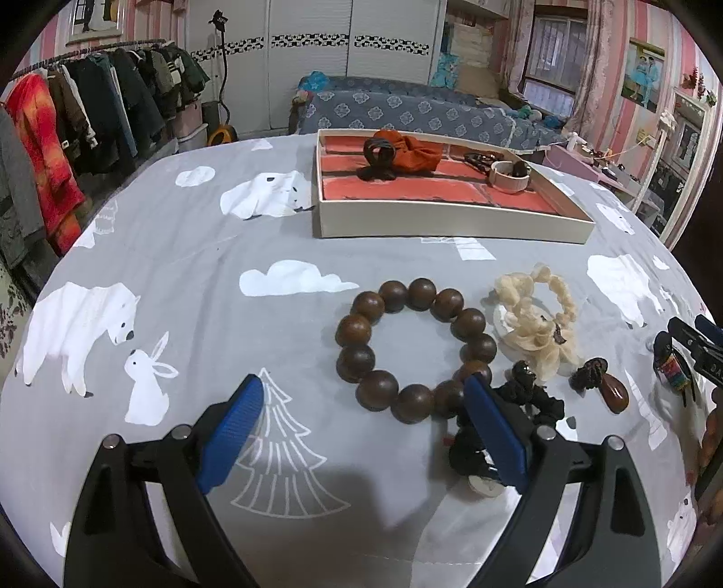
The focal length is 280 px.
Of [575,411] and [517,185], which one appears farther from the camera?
[517,185]

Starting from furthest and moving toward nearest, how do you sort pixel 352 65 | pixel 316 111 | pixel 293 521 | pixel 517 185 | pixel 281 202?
pixel 352 65 → pixel 316 111 → pixel 517 185 → pixel 281 202 → pixel 293 521

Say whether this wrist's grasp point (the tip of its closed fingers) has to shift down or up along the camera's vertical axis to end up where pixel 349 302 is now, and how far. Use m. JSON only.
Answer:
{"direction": "up", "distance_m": 0.031}

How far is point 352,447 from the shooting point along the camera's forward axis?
0.121 meters

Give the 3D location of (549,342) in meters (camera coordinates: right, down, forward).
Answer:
(0.118, 0.029, 0.145)

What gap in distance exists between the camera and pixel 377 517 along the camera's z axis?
3.81 inches

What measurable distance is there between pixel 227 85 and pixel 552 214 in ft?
11.762

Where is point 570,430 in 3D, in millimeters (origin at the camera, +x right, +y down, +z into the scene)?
(129, 83, 122)

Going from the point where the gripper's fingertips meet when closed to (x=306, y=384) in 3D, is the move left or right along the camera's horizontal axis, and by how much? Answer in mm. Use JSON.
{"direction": "left", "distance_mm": 30}

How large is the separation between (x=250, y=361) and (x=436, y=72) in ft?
12.508

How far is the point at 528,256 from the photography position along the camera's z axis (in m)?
0.237

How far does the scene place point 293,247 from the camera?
0.217 meters

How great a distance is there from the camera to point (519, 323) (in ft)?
0.512

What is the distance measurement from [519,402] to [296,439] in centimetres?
11.8

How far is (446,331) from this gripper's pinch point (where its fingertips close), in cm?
7.0

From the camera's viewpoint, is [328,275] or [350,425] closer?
[350,425]

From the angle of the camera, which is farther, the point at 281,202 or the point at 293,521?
the point at 281,202

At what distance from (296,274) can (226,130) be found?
3.080 m

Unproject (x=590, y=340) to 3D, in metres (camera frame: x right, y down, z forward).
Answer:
(0.188, 0.036, 0.170)

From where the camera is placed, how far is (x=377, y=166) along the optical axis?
0.982 feet

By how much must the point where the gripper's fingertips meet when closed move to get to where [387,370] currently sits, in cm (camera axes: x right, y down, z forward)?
(1.5, 0.7, 2.1)

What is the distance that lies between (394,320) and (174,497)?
0.504 ft

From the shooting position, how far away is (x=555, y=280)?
171 mm

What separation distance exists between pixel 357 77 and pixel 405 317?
345.9 centimetres

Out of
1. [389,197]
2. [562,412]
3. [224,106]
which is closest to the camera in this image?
[562,412]

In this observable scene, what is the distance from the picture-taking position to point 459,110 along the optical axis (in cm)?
128.3

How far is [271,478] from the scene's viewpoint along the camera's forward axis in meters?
0.105
